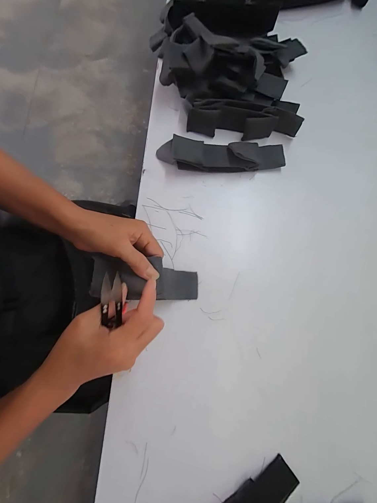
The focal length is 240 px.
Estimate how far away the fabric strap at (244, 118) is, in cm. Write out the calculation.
Endpoints: (187, 119), (302, 122)
Actual size: about 19.3 cm
Apparent size = sqrt((302 - 187)^2 + (122 - 119)^2) = 115 px
Depth = focal length * actual size / apparent size = 240 * 19.3 / 115 = 40.3 cm
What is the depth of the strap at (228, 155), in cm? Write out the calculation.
Endpoints: (156, 150), (285, 163)
Actual size: about 21.4 cm
Apparent size = sqrt((285 - 156)^2 + (163 - 150)^2) = 130 px
Depth = focal length * actual size / apparent size = 240 * 21.4 / 130 = 39.5 cm
